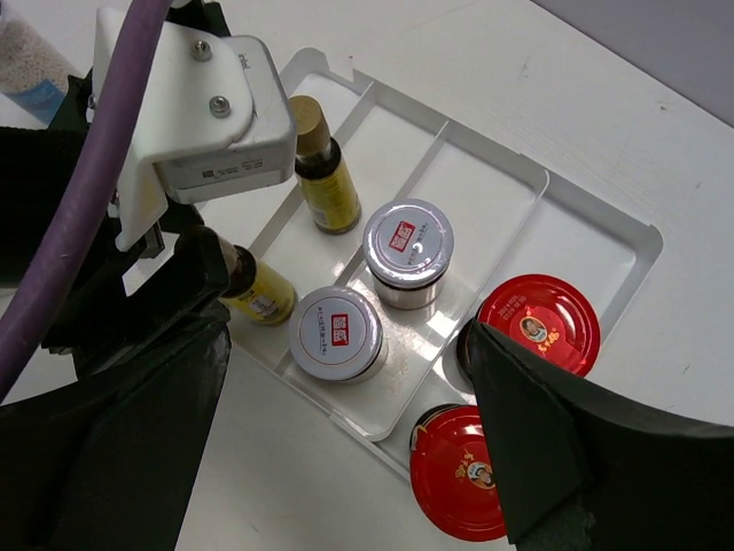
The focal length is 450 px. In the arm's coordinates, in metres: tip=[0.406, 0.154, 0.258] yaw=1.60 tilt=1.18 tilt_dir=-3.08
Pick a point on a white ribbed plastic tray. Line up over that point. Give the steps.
White ribbed plastic tray: at (521, 218)
Where the gripper would land: (380, 383)
Offset right in the image ≈ 0.126 m
Offset up in the image ≈ 0.142 m
Image right, in the arm's axes = (cos(yaw), sin(yaw)) = (cos(1.60), sin(1.60)) = (-0.029, 1.000)
Image up, in the arm's axes = (-sin(yaw), cos(yaw)) = (-1.000, -0.029)
Move = offset right × image right + offset up × image up = 0.126 × (-0.029, 1.000) + 0.142 × (-1.000, -0.029) = (-0.146, 0.122) m
New position = tip + move = (0.406, 0.154) + (-0.146, 0.122) = (0.260, 0.276) m
Length of the move = √((-0.146)² + 0.122²) = 0.190 m
Lined up already (within 0.02 m)? 0.190 ≥ 0.02, so no
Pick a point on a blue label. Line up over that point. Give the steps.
Blue label: at (41, 100)
Where the gripper would land: (380, 383)
Offset right in the image ≈ -0.292 m
Offset up in the image ≈ 0.235 m
Image right, in the arm's axes = (cos(yaw), sin(yaw)) = (cos(1.60), sin(1.60)) = (-0.029, 1.000)
Image up, in the arm's axes = (-sin(yaw), cos(yaw)) = (-1.000, -0.029)
Move = offset right × image right + offset up × image up = -0.292 × (-0.029, 1.000) + 0.235 × (-1.000, -0.029) = (-0.227, -0.299) m
New position = tip + move = (0.406, 0.154) + (-0.227, -0.299) = (0.179, -0.145) m
Length of the move = √((-0.227)² + (-0.299)²) = 0.375 m
Lined up already (within 0.02 m)? 0.375 ≥ 0.02, so no
